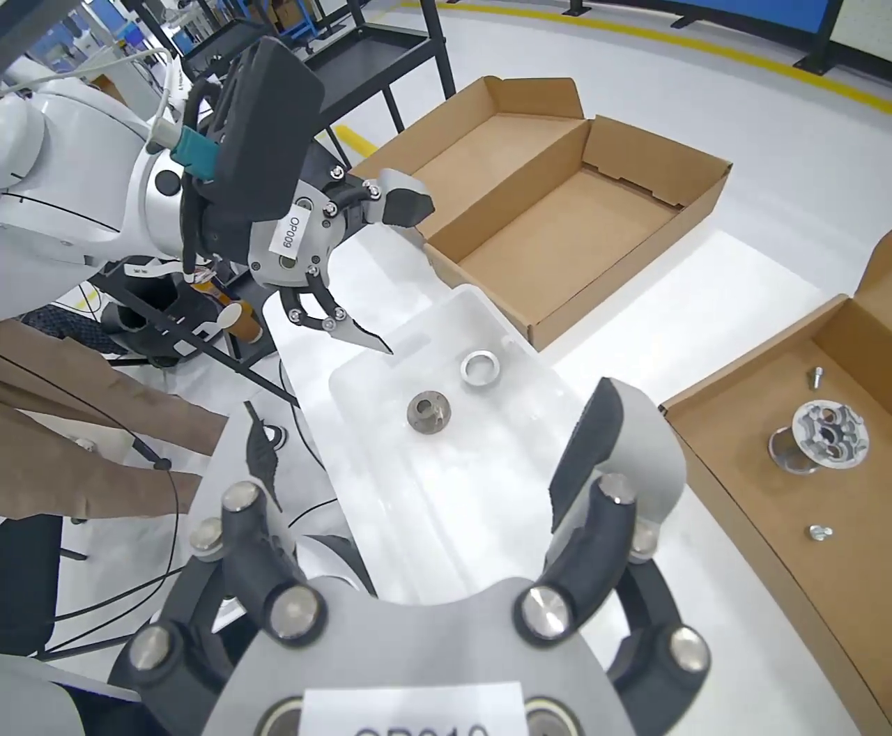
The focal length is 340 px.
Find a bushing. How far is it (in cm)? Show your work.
Location: (428, 412)
Opposite edges: (413, 428), (445, 396)
Apparent size = sqrt((445 - 413)^2 + (428 - 396)^2) = 45 px
Physical size ≈ 5.5 cm
Distance from the camera = focal length * physical size / apparent size = 340 * 5.5 / 45 = 41.6 cm
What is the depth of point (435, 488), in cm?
38.2
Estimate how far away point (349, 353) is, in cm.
50.1
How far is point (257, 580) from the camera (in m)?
0.065
